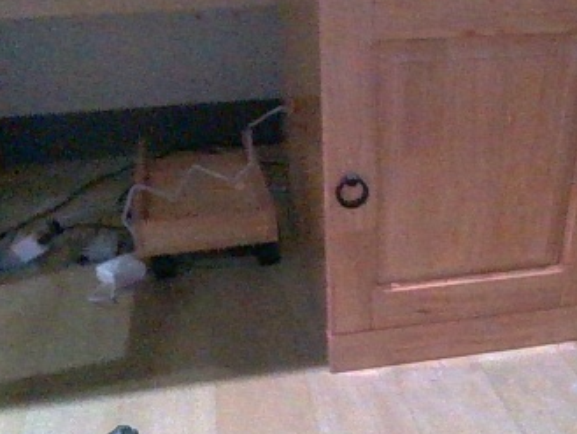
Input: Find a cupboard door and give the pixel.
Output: <477, 150>
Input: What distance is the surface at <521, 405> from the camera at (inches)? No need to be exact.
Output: 36
